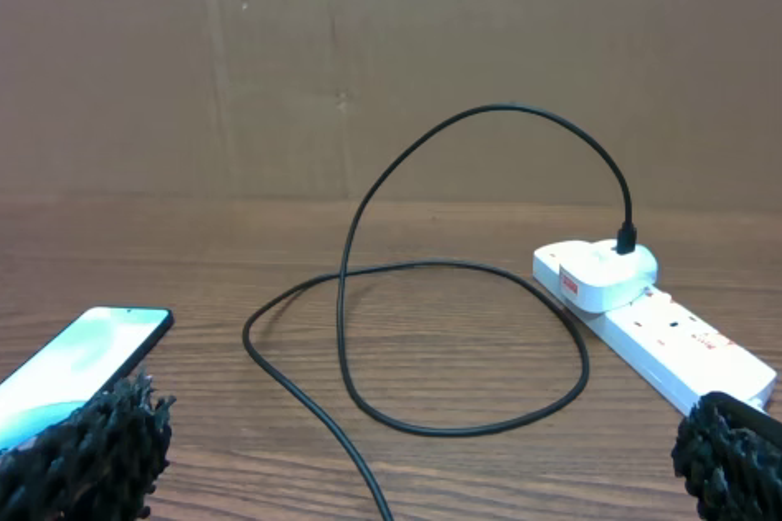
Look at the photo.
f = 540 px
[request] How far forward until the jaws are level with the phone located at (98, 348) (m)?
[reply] Approximately 0.241 m
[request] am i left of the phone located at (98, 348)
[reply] No
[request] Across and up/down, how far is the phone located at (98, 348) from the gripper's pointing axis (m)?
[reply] Left by 0.248 m and down by 0.174 m
